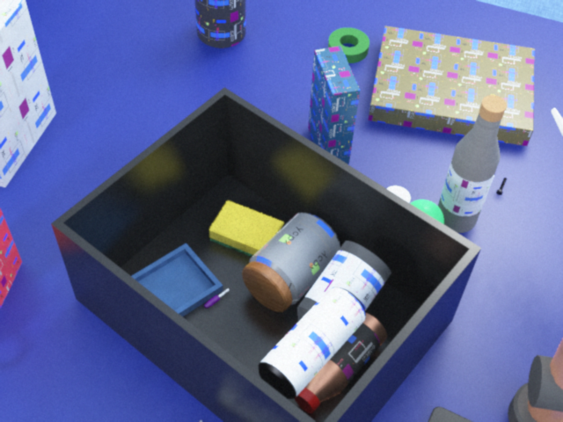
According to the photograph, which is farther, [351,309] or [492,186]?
[492,186]

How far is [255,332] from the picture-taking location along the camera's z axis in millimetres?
1052

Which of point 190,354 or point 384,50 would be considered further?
point 384,50

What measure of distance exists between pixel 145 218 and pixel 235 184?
0.168 meters

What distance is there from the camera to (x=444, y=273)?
1.002 metres

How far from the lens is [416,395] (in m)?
1.009

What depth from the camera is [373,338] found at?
100.4 centimetres

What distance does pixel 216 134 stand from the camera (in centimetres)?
112.0

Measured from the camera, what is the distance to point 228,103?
108.7 centimetres

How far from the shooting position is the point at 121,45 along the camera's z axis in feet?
4.530

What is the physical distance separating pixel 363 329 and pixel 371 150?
34.7 cm

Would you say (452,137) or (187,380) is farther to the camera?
(452,137)

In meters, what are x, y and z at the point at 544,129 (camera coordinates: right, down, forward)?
(0.419, -0.129, 1.291)

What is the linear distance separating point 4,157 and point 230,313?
403mm

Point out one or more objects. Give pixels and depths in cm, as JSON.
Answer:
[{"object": "box", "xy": [332, 103], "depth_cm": 111.0}, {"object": "sponge", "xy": [243, 229], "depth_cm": 111.8}]

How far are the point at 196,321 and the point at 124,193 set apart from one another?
0.192 m

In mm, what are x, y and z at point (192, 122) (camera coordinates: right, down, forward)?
(-116, -114, 1051)

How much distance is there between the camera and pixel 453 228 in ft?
3.792
